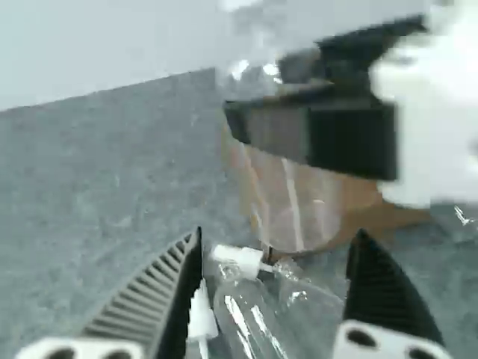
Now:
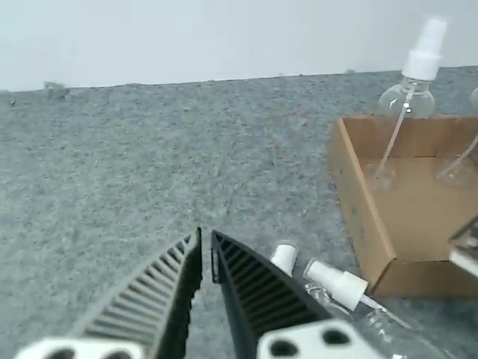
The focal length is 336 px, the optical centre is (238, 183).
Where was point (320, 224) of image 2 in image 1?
[222, 210]
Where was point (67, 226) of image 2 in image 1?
out of view
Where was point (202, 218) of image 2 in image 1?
[111, 229]
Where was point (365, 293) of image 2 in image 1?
[264, 262]
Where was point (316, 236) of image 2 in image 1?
[219, 223]
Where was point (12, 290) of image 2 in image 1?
out of view
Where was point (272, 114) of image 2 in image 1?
[167, 115]
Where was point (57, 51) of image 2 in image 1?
out of view
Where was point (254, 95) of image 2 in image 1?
[146, 99]
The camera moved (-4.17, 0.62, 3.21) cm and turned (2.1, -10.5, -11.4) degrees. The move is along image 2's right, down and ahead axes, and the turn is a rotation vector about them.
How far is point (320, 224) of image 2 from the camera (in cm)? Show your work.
Same point in image 1: (222, 210)
Lens distortion: small
Without the rotation = (222, 210) rotated by (-2.1, 10.5, 11.4) degrees = (277, 225)
Shift in x = 277 - 320 = -43 px
Pixels from centre = 277 - 238 = 39 px
Depth = (focal length · move right - pixels from centre · move ahead) / shift = (336 · (-4.17) - 39 · 3.21) / (-43) = (-1401.12 - 125.19) / (-43) = -1526.31 / (-43) = 35.5 cm
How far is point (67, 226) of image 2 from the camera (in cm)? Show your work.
Same point in image 1: out of view, so can't triangulate
Depth ≈ 35.0 cm
